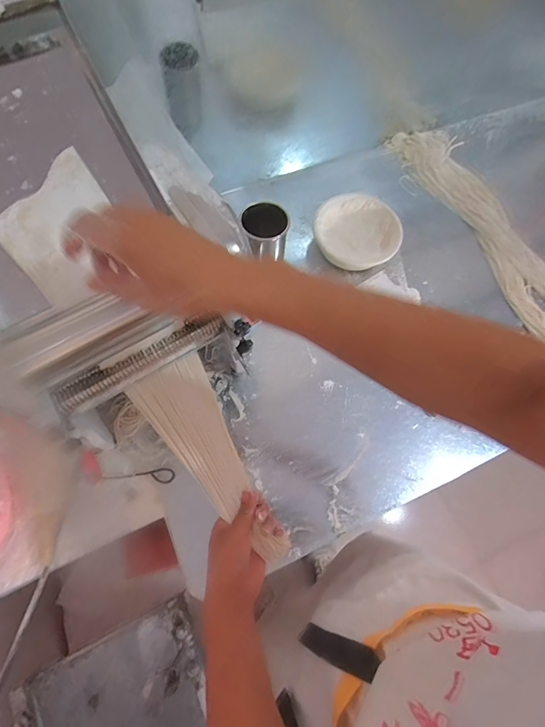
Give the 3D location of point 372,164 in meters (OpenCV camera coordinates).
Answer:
(0.271, -0.537, 1.021)

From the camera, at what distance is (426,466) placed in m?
0.709

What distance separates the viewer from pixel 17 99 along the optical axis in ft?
1.342

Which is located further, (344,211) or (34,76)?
(344,211)

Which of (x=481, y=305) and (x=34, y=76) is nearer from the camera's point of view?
(x=34, y=76)

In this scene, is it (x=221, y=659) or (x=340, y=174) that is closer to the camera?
(x=221, y=659)

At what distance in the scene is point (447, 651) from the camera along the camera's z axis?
34.3cm

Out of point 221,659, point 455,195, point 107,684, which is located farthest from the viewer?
point 455,195

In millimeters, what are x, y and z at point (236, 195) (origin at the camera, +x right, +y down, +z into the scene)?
(-101, -468, 1053)

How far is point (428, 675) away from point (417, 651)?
1.46 inches

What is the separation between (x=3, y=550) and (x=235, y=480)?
1.386 feet

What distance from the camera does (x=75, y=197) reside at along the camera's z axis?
423 millimetres

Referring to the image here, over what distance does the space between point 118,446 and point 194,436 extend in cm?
20.0

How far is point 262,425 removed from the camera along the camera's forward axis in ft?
2.380

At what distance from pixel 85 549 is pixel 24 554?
9.5cm

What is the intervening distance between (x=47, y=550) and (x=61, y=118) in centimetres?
60.9

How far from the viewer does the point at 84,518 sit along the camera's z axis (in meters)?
0.657

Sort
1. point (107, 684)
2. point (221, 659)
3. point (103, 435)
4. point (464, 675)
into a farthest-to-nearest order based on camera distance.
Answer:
point (107, 684), point (103, 435), point (221, 659), point (464, 675)

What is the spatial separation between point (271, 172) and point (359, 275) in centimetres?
37.5

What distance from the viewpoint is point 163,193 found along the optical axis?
1.440 ft

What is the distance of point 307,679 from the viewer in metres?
0.538

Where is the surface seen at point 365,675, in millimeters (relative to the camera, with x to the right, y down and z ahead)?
(100, 338, 409)

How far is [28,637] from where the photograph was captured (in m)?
0.968
